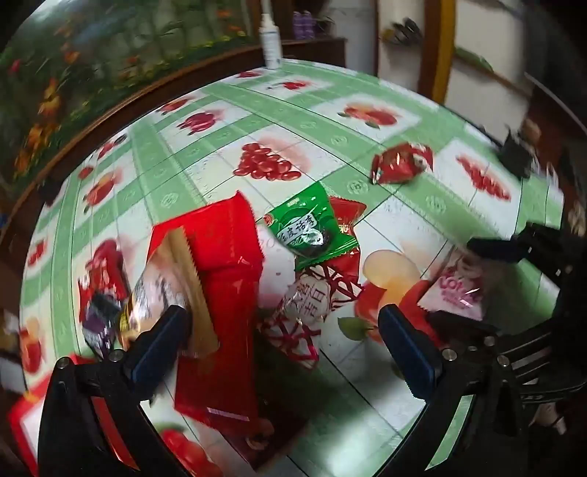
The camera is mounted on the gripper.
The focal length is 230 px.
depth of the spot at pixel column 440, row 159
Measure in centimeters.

21.6 cm

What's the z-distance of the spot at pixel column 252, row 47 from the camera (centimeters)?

96.9 cm

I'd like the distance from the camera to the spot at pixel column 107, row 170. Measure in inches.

12.3 in

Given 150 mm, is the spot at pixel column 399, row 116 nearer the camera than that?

No

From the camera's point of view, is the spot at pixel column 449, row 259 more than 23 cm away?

No

